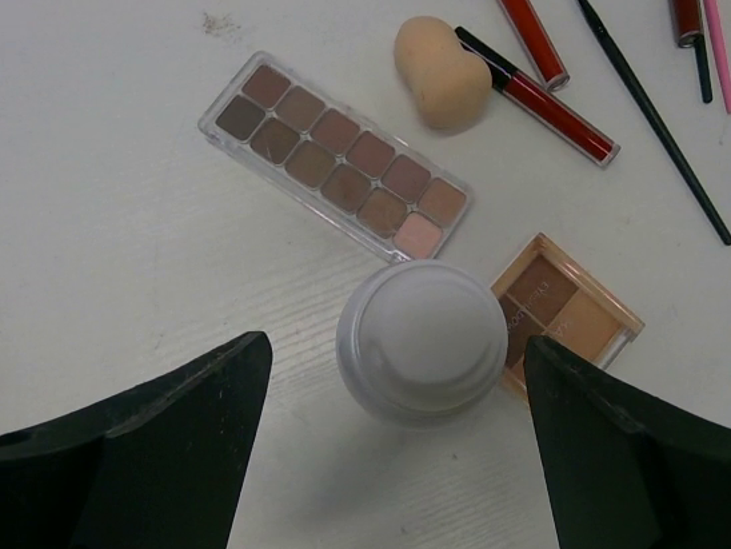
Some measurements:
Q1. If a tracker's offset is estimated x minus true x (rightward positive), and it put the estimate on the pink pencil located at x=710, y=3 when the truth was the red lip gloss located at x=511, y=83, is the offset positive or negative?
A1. Positive.

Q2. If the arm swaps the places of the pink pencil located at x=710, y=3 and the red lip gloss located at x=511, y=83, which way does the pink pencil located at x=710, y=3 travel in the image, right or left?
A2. Left.

